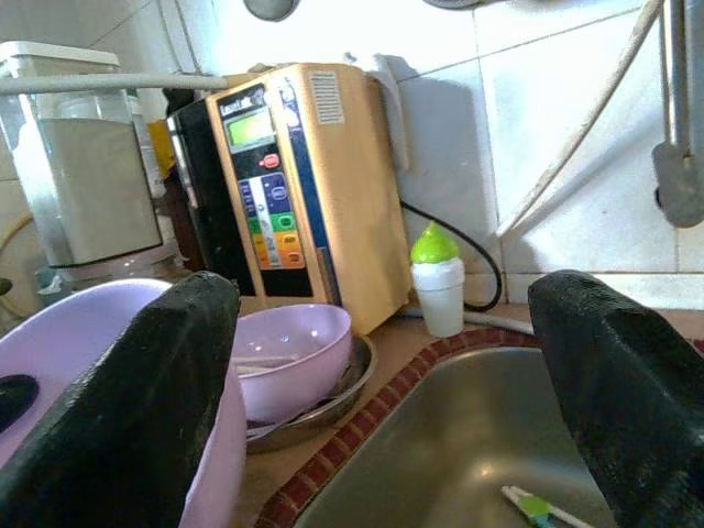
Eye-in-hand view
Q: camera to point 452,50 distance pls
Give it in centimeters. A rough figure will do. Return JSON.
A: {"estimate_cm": 47}
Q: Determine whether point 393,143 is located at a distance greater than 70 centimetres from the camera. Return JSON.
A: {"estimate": false}
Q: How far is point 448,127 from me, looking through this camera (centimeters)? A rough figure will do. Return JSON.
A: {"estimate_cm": 50}
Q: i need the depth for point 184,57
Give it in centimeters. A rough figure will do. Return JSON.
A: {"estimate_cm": 73}
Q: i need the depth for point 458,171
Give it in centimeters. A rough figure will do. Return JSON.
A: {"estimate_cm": 50}
